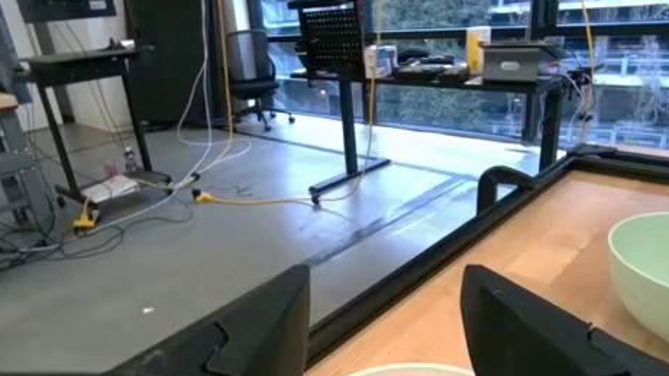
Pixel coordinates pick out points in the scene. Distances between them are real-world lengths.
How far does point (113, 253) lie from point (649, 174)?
2.636m

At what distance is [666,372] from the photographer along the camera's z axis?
59mm

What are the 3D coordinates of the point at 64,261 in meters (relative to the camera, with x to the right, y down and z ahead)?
(-1.512, 0.411, 2.632)

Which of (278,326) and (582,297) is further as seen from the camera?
(582,297)

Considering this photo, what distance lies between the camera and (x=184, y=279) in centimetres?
231.4

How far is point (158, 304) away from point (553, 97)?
205.2 centimetres

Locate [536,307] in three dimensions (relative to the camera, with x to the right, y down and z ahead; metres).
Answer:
(0.035, 0.021, 0.080)

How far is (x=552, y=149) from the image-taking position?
7.544 feet

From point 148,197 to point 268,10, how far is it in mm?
2388

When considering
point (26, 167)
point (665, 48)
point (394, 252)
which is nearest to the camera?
point (394, 252)

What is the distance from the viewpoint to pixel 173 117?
15.491 feet

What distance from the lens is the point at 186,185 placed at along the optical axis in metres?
3.582

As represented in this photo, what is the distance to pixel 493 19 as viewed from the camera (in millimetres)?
3525

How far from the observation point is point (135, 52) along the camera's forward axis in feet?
10.322

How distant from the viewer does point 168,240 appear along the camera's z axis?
274.1 centimetres

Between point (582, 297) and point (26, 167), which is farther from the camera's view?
point (26, 167)

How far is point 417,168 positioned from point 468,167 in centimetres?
36.9

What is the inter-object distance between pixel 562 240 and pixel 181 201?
305.6 cm

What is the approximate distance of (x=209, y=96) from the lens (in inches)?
188.56

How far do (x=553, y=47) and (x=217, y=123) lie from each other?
3.633 m

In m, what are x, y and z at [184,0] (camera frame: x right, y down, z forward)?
(-1.408, -1.759, 4.487)

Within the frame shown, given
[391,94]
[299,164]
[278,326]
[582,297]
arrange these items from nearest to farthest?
[278,326]
[582,297]
[299,164]
[391,94]

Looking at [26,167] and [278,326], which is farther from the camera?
[26,167]
